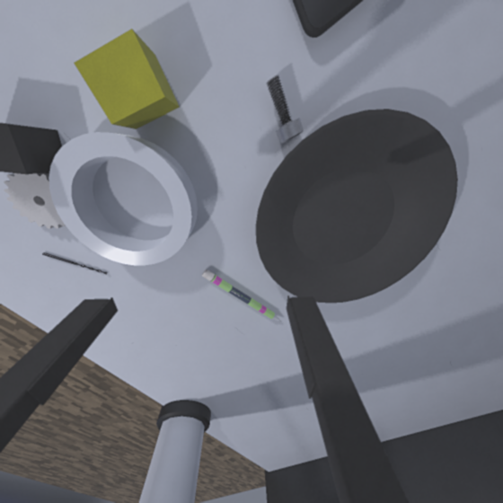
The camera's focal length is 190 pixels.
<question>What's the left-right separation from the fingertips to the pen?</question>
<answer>Right by 14 millimeters</answer>
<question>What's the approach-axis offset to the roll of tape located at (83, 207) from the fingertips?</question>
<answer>87 millimeters</answer>
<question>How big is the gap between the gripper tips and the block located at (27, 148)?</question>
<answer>158 millimeters</answer>
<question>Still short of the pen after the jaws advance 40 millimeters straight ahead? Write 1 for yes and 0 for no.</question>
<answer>1</answer>
